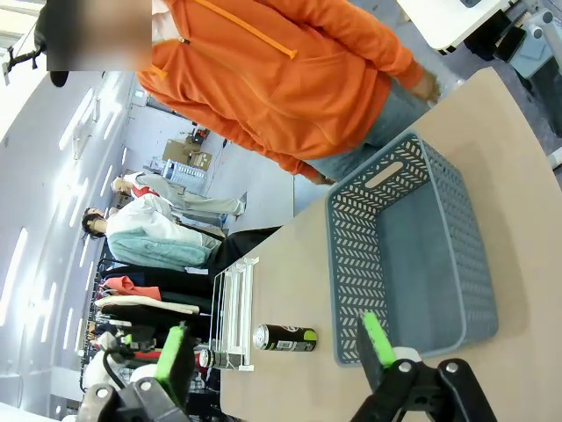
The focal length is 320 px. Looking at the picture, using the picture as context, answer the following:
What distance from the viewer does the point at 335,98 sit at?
1.965ft

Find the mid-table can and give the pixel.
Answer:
(285, 338)

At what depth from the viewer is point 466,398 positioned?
0.074 metres

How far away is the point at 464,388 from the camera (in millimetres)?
77

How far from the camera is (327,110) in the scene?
0.607 meters

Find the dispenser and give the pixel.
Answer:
[234,309]
